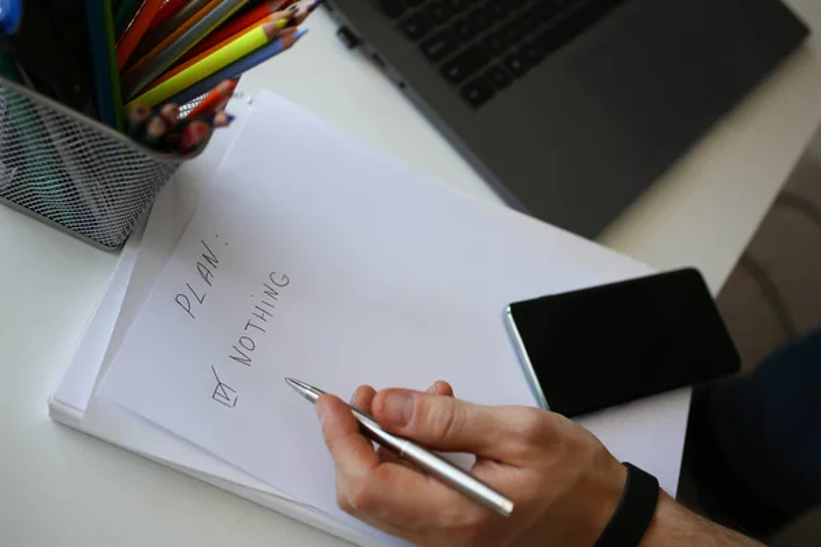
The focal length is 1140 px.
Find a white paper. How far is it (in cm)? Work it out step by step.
Pixel: (340, 300)
Edge pixels: (134, 324), (647, 271)
Span in the image = sqrt((647 - 134)^2 + (324 - 271)^2) = 516 px
Real span ≈ 32.4 cm
Distance from the camera = focal length * real span / span in the image = 1140 * 32.4 / 516 = 71.6 cm
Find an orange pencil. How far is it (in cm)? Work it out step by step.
Pixel: (216, 48)
Edge pixels: (148, 85), (283, 11)
Span in the image = sqrt((283 - 148)^2 + (85 - 11)^2) = 154 px
Real span ≈ 7.8 cm
Distance from the camera = focal length * real span / span in the image = 1140 * 7.8 / 154 = 57.7 cm
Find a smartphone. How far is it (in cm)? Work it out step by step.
Pixel: (620, 341)
Edge pixels: (519, 354), (727, 330)
Span in the image = sqrt((727 - 519)^2 + (354 - 330)^2) = 209 px
Real span ≈ 14.1 cm
Distance from the camera = focal length * real span / span in the image = 1140 * 14.1 / 209 = 76.9 cm
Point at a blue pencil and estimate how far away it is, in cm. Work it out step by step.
Pixel: (236, 69)
Edge pixels: (167, 101), (307, 30)
Span in the image = sqrt((307 - 167)^2 + (101 - 30)^2) = 157 px
Real span ≈ 8.1 cm
Distance from the camera = focal length * real span / span in the image = 1140 * 8.1 / 157 = 58.8 cm
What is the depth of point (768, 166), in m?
0.93
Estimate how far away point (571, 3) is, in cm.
90.7
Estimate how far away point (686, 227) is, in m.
0.88
